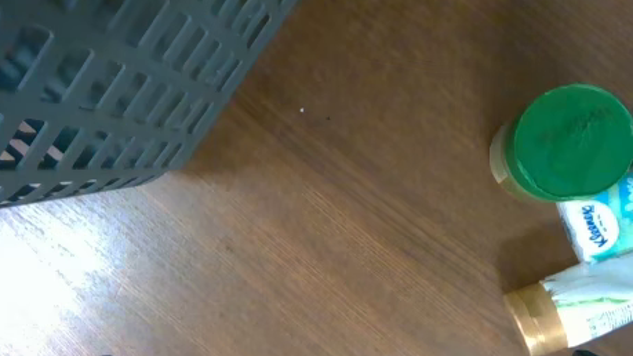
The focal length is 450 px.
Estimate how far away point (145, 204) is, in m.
0.383
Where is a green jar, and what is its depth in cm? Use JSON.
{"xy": [561, 151], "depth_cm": 25.2}
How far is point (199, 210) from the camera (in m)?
0.376
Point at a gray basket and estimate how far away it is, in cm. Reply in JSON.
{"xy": [77, 66], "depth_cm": 18.3}
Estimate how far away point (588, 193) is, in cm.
25.2
